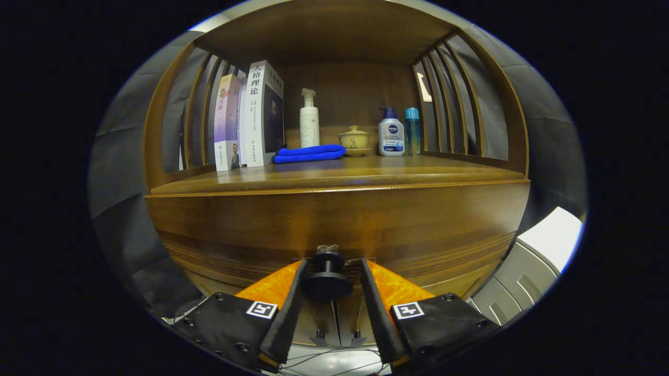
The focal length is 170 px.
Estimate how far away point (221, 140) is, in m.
0.245
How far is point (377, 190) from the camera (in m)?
0.124
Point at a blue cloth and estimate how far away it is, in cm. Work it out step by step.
Location: (309, 153)
Edges: (274, 156), (345, 150)
Size in pixels = sqrt((345 - 274)^2 + (156 - 150)^2) = 71 px
True size ≈ 13.2 cm
Distance from the camera = focal length * true size / size in pixels = 170 * 13.2 / 71 = 31.6 cm
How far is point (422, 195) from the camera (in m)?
0.125
